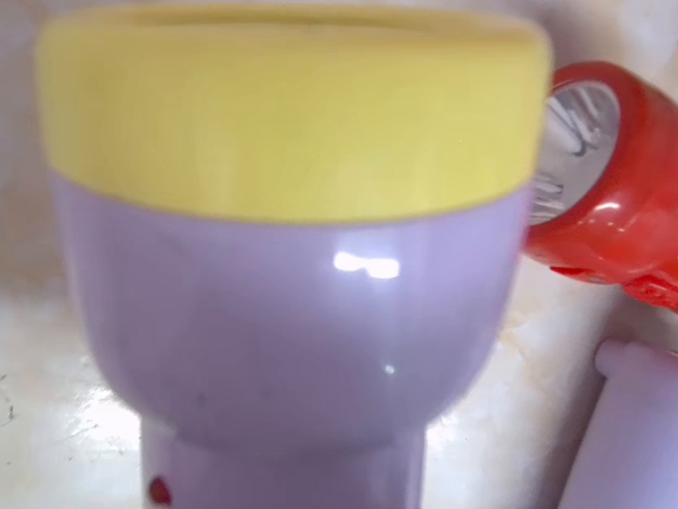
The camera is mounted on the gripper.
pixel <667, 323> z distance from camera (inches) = 8
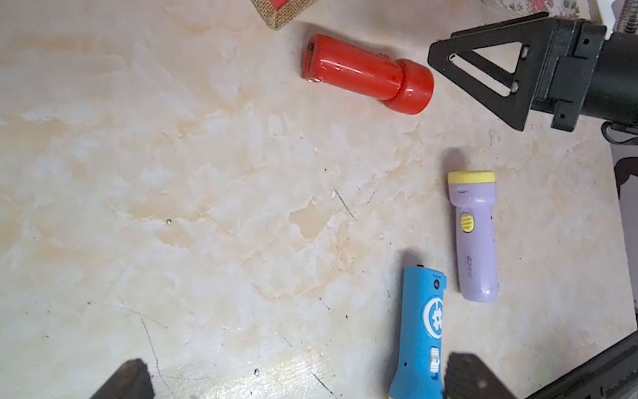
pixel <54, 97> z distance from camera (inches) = 10
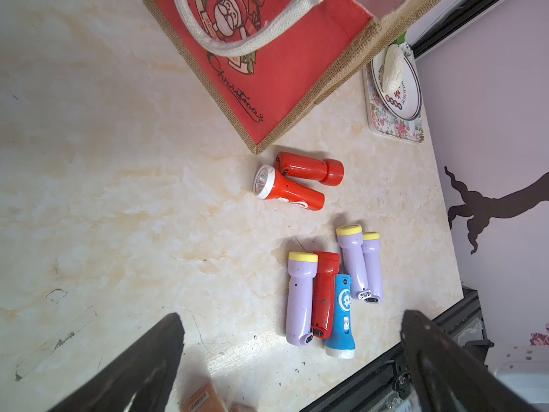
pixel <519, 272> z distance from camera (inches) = 22
